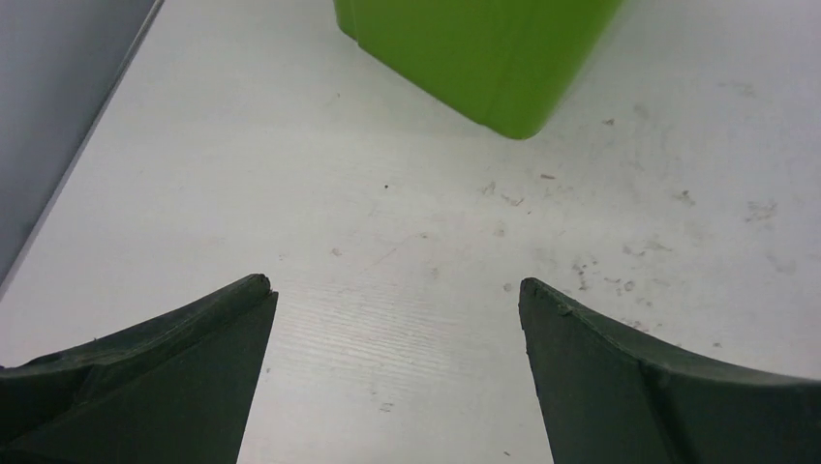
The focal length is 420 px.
| distance, fingertips to the green bin located at [491, 52] | 228 mm. |
